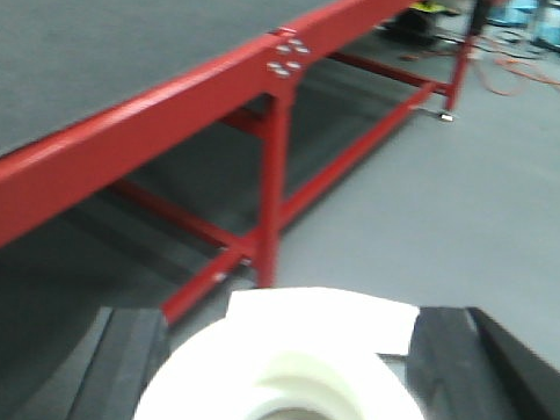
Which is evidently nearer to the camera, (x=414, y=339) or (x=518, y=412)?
(x=518, y=412)

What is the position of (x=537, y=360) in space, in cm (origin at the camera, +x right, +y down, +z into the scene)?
(4.4, 2.5, 9.8)

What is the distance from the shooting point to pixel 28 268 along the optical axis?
1595 mm

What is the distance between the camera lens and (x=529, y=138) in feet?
7.515

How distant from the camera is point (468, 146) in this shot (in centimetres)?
222.4

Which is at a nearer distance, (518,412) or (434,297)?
(518,412)

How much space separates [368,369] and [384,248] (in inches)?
65.05

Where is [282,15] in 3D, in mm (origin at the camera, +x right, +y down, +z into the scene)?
(5, -405, 1181)

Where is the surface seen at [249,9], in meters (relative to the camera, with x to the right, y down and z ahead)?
(-0.063, -0.421, 1.194)

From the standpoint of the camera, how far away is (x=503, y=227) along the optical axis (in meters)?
1.848

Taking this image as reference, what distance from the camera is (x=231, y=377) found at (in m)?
0.118

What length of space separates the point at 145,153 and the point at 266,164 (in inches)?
17.41

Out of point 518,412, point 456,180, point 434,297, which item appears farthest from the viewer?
point 456,180

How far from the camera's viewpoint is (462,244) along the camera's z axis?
1.780m

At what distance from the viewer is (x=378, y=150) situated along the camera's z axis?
85.80 inches

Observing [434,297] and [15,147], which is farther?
[434,297]

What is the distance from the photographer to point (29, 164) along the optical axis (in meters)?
0.722

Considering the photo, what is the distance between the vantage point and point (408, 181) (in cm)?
202.7

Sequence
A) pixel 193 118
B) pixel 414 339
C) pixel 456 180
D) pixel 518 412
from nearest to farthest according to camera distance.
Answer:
pixel 518 412 < pixel 414 339 < pixel 193 118 < pixel 456 180

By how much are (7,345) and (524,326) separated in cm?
130.5

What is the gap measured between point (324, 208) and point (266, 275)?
1.523 ft

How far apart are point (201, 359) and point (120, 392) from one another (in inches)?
1.06

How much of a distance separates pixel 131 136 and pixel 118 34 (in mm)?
319
